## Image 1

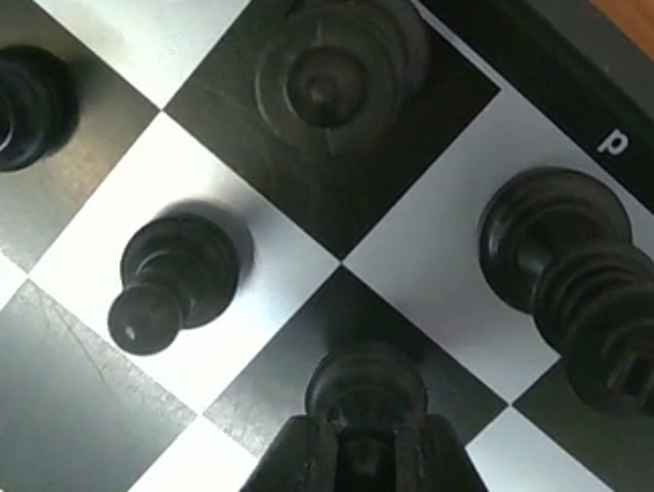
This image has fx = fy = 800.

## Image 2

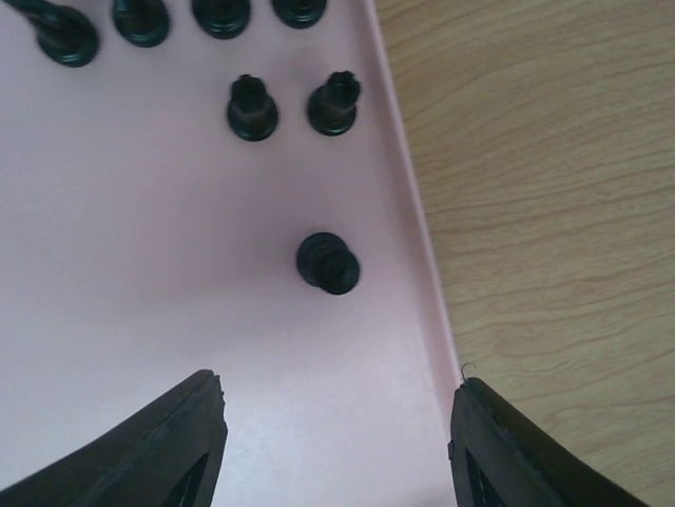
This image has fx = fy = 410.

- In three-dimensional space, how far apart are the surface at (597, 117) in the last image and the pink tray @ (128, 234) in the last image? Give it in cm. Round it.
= 18
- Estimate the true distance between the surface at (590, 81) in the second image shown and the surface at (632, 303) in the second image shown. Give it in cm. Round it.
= 9
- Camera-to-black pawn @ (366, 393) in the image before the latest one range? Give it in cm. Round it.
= 10
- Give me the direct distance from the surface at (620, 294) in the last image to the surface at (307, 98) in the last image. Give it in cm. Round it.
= 15
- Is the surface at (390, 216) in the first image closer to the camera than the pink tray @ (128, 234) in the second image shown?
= yes
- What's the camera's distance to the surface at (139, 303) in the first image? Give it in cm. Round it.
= 9
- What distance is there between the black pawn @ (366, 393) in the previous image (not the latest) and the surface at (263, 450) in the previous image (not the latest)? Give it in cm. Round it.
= 3
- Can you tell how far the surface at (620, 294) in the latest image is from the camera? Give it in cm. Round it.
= 17
